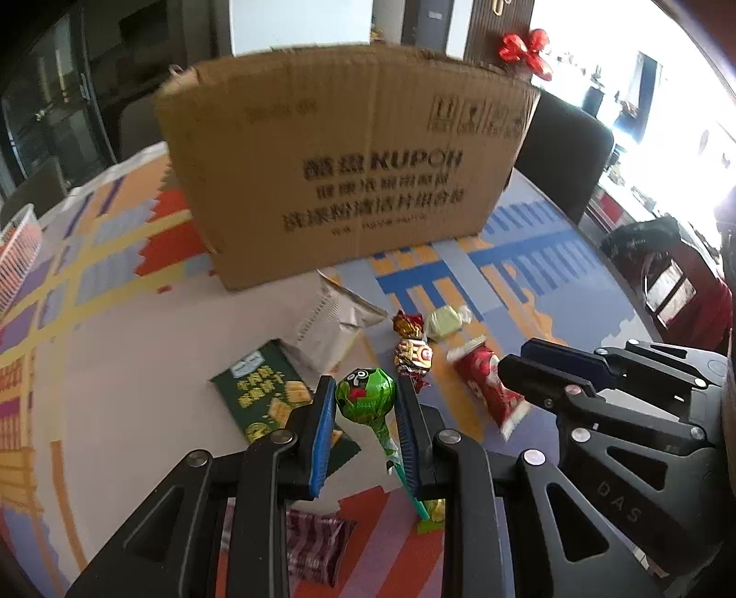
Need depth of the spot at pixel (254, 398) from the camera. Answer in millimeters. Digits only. 145
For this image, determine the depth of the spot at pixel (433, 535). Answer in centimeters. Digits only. 12.0
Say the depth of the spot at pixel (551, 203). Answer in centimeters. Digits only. 30.9
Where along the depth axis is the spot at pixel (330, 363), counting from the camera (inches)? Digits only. 6.2
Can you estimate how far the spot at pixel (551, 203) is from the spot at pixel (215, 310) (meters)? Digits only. 0.418
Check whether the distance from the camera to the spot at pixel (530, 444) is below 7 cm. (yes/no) No
